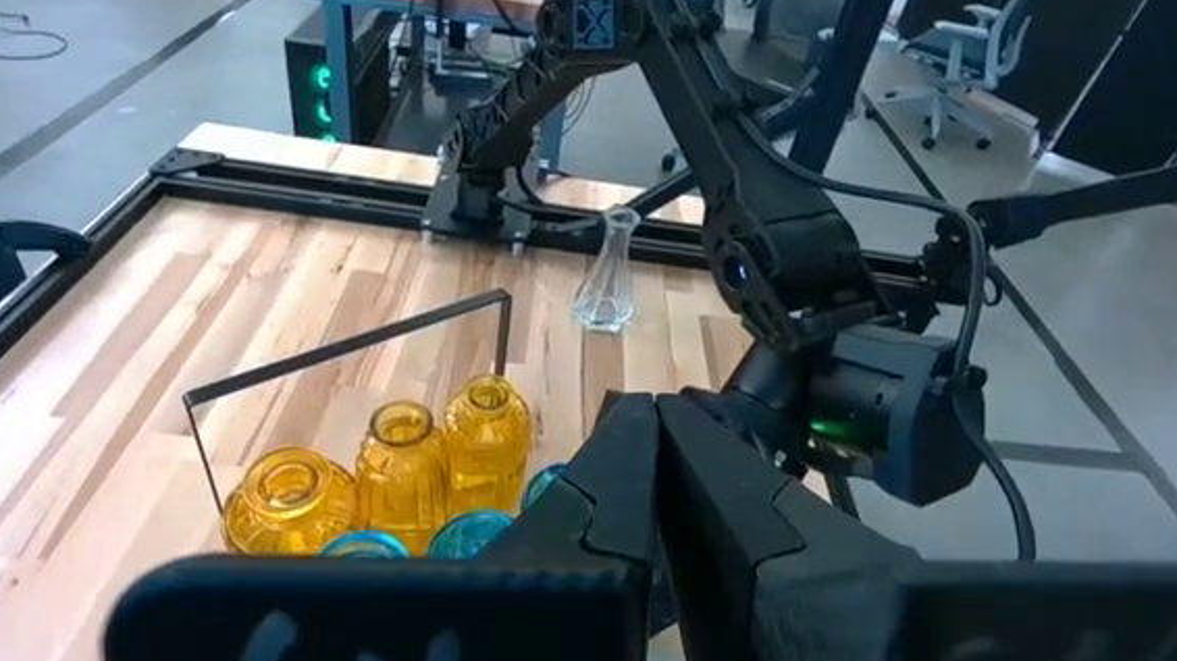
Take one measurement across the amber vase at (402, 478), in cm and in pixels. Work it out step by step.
Real size: about 5.2 cm
Edges: (356, 478), (446, 478)
Apparent size = 446 - 356 = 90 px
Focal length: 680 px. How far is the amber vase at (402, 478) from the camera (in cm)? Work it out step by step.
Distance from the camera = focal length * real size / apparent size = 680 * 5.2 / 90 = 39.3 cm
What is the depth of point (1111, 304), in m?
2.808
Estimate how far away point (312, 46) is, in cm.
212.1
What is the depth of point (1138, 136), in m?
3.517
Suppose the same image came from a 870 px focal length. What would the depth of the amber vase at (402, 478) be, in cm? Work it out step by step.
Distance from the camera = focal length * real size / apparent size = 870 * 5.2 / 90 = 50.3 cm
